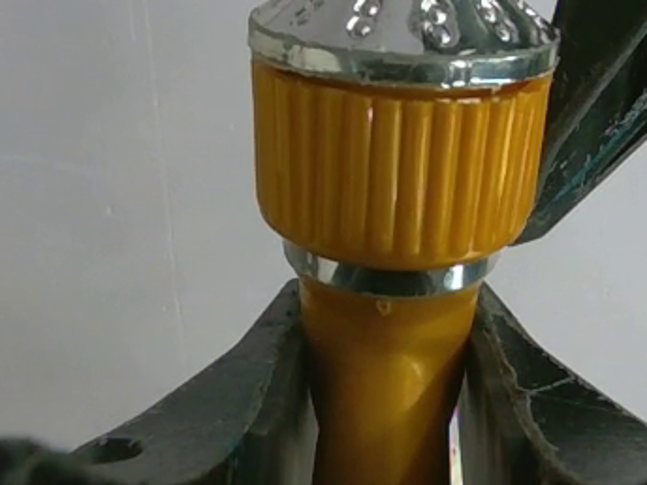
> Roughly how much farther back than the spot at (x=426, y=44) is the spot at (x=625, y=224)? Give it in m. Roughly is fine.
0.46m
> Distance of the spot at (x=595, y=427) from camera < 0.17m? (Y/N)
Y
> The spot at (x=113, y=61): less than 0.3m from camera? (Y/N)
N
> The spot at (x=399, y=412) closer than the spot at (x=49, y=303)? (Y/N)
Y
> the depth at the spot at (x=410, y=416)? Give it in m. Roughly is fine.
0.11m
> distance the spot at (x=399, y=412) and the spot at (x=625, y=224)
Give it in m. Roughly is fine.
0.48m
